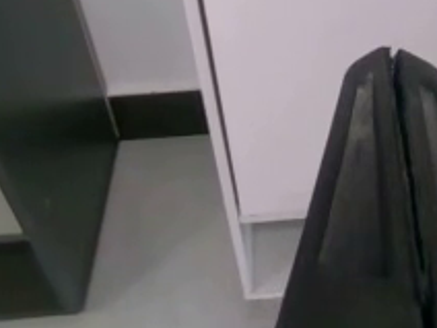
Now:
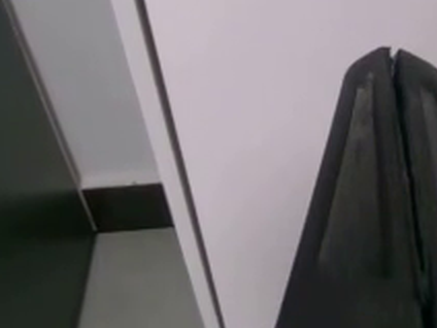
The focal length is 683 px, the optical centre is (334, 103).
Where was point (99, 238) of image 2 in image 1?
[122, 145]
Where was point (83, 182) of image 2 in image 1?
[109, 90]
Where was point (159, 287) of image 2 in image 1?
[174, 182]
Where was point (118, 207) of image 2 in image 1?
[138, 115]
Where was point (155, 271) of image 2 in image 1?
[170, 169]
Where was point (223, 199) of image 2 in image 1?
[232, 29]
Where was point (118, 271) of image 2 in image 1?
[138, 169]
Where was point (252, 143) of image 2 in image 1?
out of view
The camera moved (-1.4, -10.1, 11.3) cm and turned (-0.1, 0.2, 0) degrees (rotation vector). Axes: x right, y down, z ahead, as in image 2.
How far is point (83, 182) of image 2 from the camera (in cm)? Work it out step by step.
Same point in image 1: (109, 90)
Lens distortion: small
Corrected for the turn = (109, 90) rotated by (0.1, -0.2, 0) degrees = (106, 89)
Shift in y = 89 - 182 = -93 px
Pixels from centre = 89 - 103 = -14 px
Depth = (focal length * move down - pixels from centre * move ahead) / shift = (683 * (-10.1) - (-14) * 11.3) / (-93) = (-6898.3 - (-158.2)) / (-93) = -6740.1 / (-93) = 72.5 cm
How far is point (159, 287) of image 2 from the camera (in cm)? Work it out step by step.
Same point in image 1: (174, 182)
Lens distortion: small
Corrected for the turn = (174, 182) rotated by (0.1, -0.2, 0) degrees = (172, 181)
Shift in y = 181 - 287 = -106 px
Pixels from centre = 181 - 103 = 78 px
Depth = (focal length * move down - pixels from centre * move ahead) / shift = (683 * (-10.1) - 78 * 11.3) / (-106) = (-6898.3 - 881.4) / (-106) = -7779.7 / (-106) = 73.4 cm
